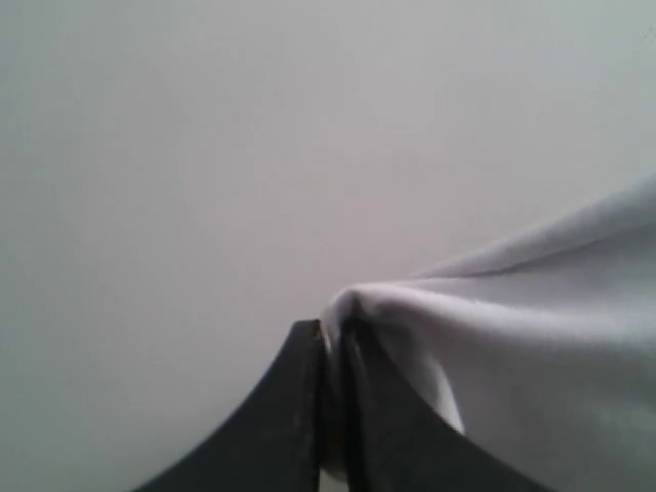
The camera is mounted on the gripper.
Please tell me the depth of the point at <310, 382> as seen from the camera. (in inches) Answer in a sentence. The point at <310, 382> is at a depth of 3.5 inches.
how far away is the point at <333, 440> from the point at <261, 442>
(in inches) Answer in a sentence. In the real scene, the point at <261, 442> and the point at <333, 440> are separated by 1.5 inches, point to point.
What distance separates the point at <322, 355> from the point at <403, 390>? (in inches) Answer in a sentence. The straight-line distance between the point at <322, 355> and the point at <403, 390> is 0.8 inches.
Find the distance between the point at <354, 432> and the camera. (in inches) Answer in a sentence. The camera sees the point at <354, 432> at a depth of 2.8 inches.
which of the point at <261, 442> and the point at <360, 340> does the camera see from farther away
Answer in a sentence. From the camera's viewpoint, the farther of the point at <261, 442> and the point at <360, 340> is the point at <360, 340>.
